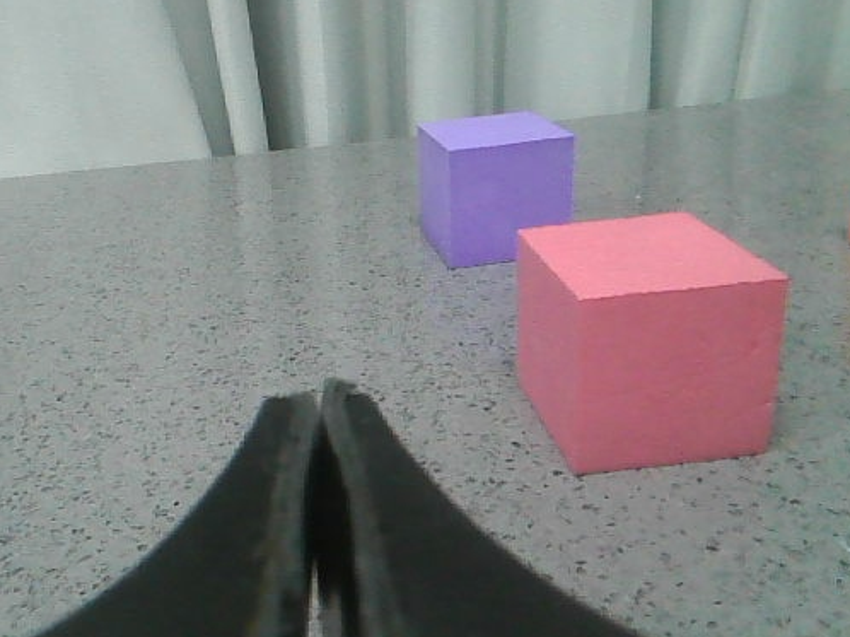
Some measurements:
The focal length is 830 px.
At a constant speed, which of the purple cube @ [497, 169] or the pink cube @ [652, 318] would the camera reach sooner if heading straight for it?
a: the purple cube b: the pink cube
b: the pink cube
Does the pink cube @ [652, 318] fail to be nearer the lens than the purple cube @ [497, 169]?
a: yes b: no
b: no
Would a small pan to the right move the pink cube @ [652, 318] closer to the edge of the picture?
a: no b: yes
a: no
